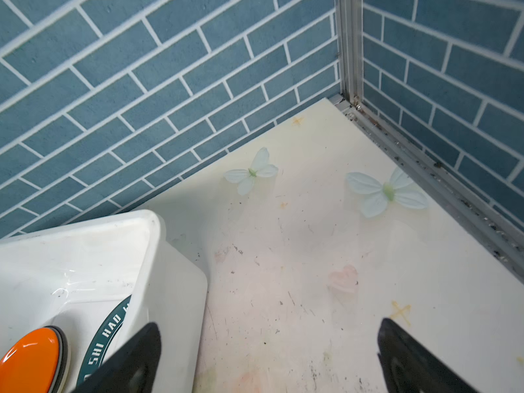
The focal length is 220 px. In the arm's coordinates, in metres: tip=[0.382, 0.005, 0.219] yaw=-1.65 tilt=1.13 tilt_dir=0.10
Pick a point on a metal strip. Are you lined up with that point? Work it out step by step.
Metal strip: pixel (512, 247)
Where the gripper would land, going straight down: (327, 360)
Error right in the image ≈ 0.246 m
Error up in the image ≈ 0.110 m
Image right, in the arm's axes = (cos(yaw), sin(yaw)) = (cos(-1.65), sin(-1.65)) = (-0.079, -0.997)
Image up, in the arm's axes = (-sin(yaw), cos(yaw)) = (0.997, -0.079)
Move = error right × image right + error up × image up = 0.246 × (-0.079, -0.997) + 0.110 × (0.997, -0.079) = (0.090, -0.254) m
Goal = tip + move = (0.382, 0.005) + (0.090, -0.254) = (0.472, -0.249) m
Distance to move = √(0.090² + (-0.254)²) = 0.269 m
Lined up (within 0.02 m)? 0.269 ≥ 0.02, so no
